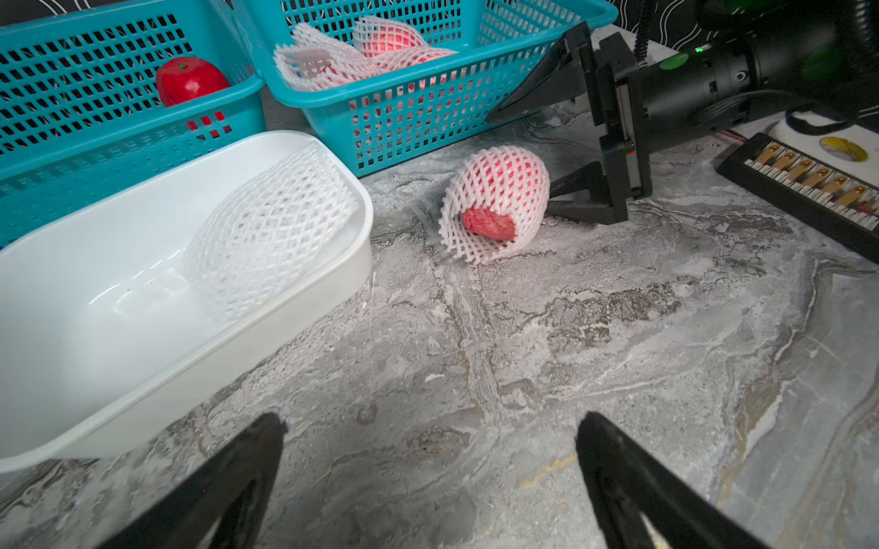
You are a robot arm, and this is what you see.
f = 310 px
Which one, the glossy red apple at (187, 77) or the white tub at (114, 353), is closer to the gripper's fingertips?
(a) the white tub (b) the glossy red apple

a

Name the horizontal side of the teal basket at (80, 155), as seen in the picture, where the gripper is.
(a) right (b) left

a

i need to know: does the teal basket at (80, 155) go farther from the camera or closer to the camera when it's moved to the glossy red apple at (187, 77)?
(a) farther (b) closer

a

The white tub at (114, 353) is the goal: which vertical direction on screen gets the teal basket at (80, 155) there?
(a) down (b) up

a

